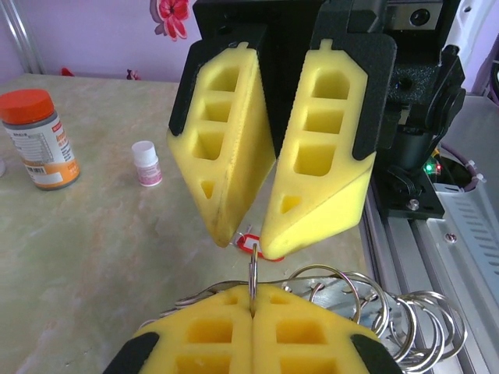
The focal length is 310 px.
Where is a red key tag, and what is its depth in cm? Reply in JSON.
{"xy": [246, 241], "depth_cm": 30.7}
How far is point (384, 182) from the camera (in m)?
0.38
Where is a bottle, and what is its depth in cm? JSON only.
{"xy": [28, 114], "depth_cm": 31.6}
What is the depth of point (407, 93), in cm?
12.4
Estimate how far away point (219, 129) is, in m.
0.10
